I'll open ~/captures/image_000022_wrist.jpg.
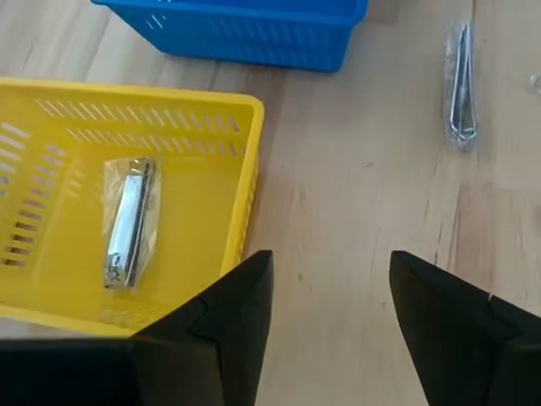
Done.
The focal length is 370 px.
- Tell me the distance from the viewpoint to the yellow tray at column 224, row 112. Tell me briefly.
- 7.1 inches or so.
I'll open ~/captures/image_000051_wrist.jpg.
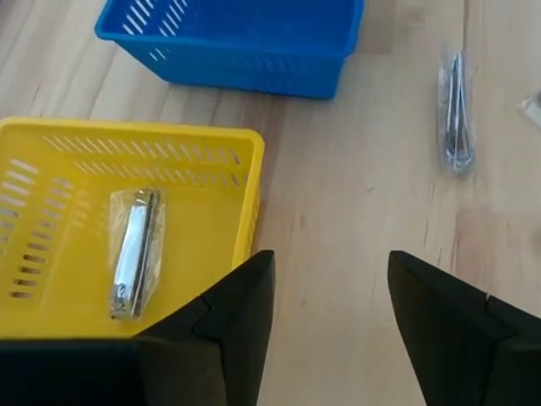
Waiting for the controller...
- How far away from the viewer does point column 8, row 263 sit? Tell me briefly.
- Somewhere near 8.5 inches.
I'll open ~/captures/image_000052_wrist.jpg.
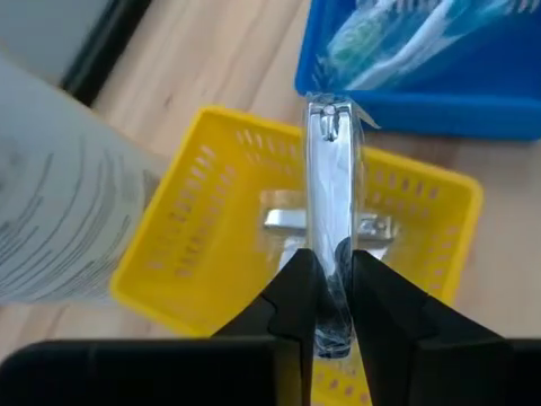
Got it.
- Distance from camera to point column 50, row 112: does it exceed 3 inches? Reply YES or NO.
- YES.
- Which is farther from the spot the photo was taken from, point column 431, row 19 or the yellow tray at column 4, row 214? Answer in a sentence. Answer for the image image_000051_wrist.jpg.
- The farther one is point column 431, row 19.
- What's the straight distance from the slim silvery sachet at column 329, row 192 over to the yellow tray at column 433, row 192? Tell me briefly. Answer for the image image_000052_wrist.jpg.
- Best guess: 4.1 inches.
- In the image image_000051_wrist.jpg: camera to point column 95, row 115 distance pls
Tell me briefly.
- About 10.9 inches.
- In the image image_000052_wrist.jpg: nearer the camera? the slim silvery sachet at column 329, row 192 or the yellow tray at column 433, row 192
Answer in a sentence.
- The slim silvery sachet sits closer.
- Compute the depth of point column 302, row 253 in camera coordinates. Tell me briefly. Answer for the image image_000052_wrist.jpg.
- Around 4.0 inches.
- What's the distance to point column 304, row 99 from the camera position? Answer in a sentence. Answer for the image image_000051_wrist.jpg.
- Point column 304, row 99 sits about 9.6 inches away.
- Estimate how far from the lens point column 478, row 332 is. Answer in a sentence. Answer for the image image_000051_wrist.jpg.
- The camera is 2.3 inches from point column 478, row 332.
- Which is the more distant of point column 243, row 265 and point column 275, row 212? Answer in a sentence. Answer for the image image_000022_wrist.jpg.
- Point column 275, row 212 is further.
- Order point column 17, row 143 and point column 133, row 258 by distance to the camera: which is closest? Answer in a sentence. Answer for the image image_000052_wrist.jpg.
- Point column 17, row 143 is closest.
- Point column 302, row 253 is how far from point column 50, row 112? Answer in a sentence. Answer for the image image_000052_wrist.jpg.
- I'd say 4.9 inches.
